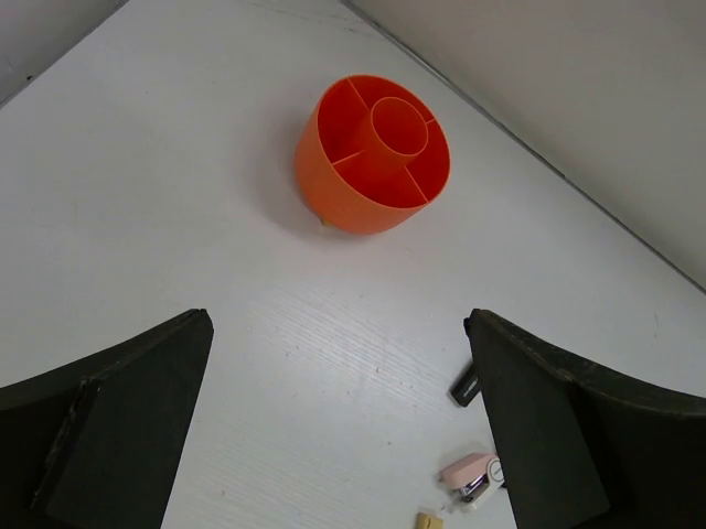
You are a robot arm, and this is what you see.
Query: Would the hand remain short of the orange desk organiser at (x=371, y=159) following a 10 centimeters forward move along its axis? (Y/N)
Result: Y
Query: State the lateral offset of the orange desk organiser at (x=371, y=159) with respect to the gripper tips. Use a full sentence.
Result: With respect to the gripper tips, the lateral displacement of the orange desk organiser at (x=371, y=159) is 0.021 meters to the right.
